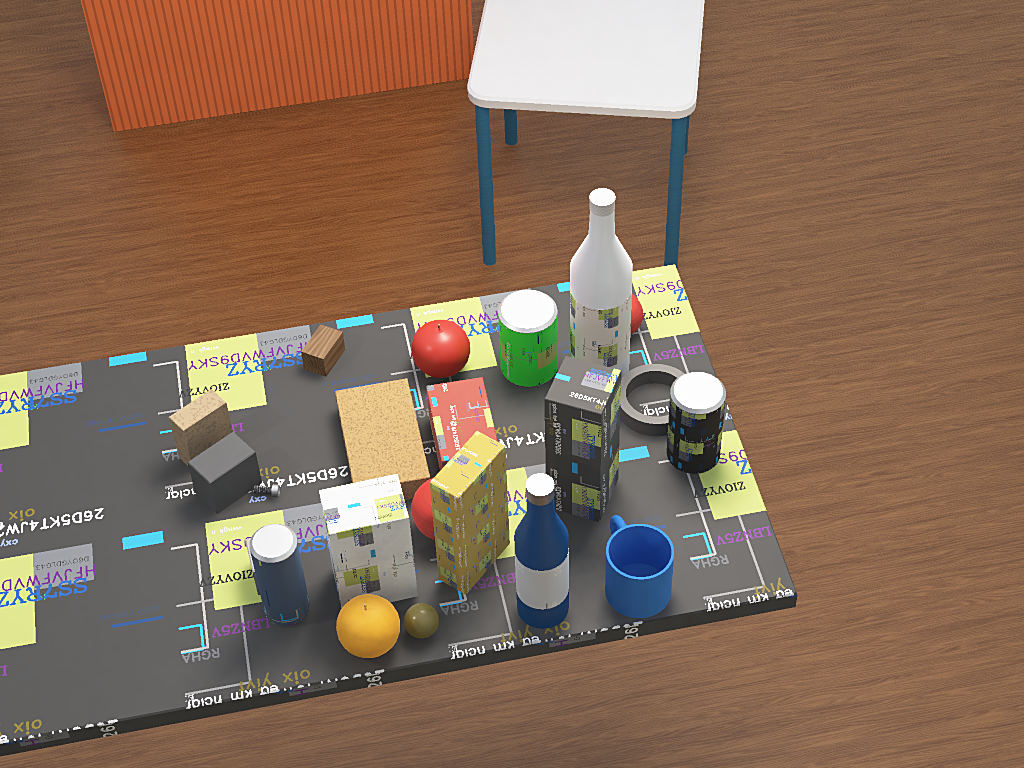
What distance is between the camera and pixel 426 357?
7.445 feet

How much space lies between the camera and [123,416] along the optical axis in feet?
7.50

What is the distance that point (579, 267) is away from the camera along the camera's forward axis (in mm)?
2156

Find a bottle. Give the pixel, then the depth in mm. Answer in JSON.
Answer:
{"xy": [601, 291], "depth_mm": 2156}

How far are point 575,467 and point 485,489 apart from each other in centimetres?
13.7

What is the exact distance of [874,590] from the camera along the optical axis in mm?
3214

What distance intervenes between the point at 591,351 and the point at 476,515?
1.063 feet

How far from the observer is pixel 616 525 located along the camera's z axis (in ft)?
6.88

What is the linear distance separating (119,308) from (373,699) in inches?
43.37

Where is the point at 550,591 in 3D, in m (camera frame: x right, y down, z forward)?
(0.043, 0.232, 2.005)

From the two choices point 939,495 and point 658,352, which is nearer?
point 658,352

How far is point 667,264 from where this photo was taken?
3712mm

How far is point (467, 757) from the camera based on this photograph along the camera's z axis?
3015 mm

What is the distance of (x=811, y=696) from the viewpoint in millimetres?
3075

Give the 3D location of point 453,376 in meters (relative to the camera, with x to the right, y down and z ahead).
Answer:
(-0.075, -0.010, 2.315)

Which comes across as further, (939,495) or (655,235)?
(655,235)

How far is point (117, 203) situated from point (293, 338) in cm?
169.9

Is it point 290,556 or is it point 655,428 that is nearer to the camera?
point 290,556
